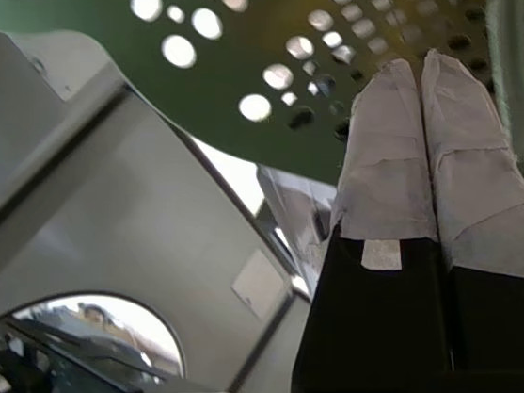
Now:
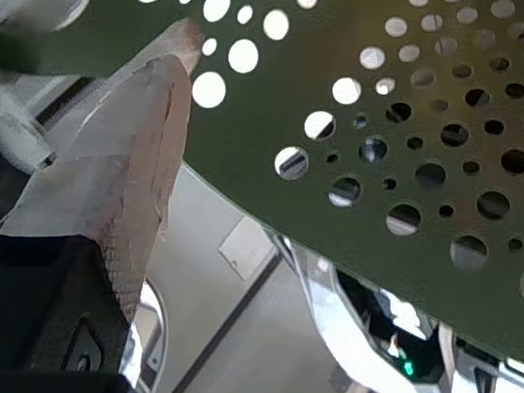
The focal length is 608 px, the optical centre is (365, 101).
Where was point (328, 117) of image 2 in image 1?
[284, 68]
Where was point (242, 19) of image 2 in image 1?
out of view
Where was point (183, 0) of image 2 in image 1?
out of view
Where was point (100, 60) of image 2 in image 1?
[80, 20]
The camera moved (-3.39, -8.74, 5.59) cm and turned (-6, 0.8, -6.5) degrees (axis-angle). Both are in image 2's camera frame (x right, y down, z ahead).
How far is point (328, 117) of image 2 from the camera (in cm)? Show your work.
Match in image 1: (284, 68)
Lens distortion: small
Without the rotation = (284, 68) rotated by (6, -0.8, 6.5) degrees = (282, -6)
Shift in y = -6 - 117 = -123 px
Pixels from centre = -6 - 101 = -107 px
Depth = (focal length * move down - pixels from centre * move ahead) / shift = (608 * (-8.74) - (-107) * 5.59) / (-123) = (-5313.92 - (-598.13)) / (-123) = -4715.79 / (-123) = 38.3 cm
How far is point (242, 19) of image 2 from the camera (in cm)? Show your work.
Match in image 1: out of view, so can't triangulate
Estimated depth ~ 37.0 cm
